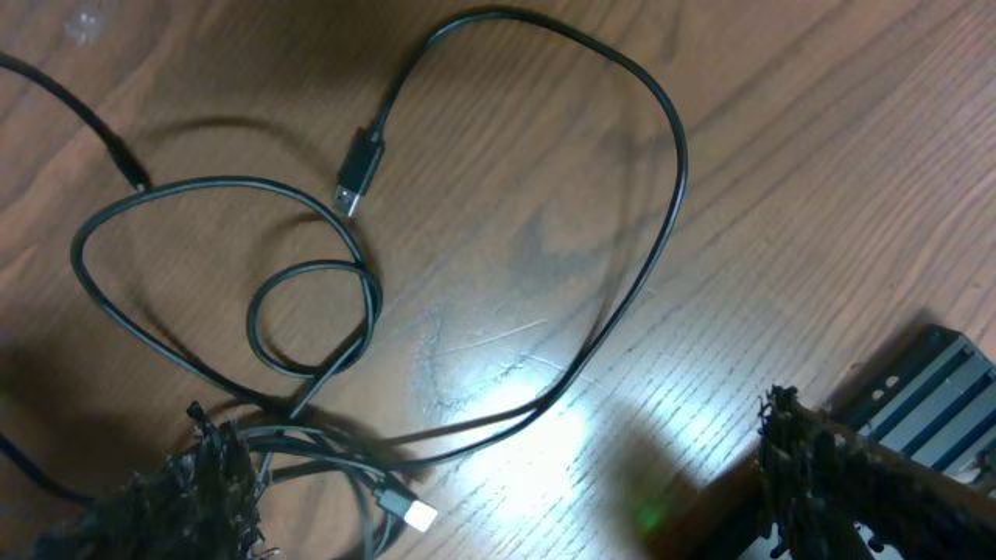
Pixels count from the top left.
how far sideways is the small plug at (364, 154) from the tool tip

0.066 meters to the left

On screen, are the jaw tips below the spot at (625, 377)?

yes

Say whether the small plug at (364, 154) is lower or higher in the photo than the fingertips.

higher

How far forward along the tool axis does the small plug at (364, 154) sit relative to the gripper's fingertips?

approximately 0.185 meters

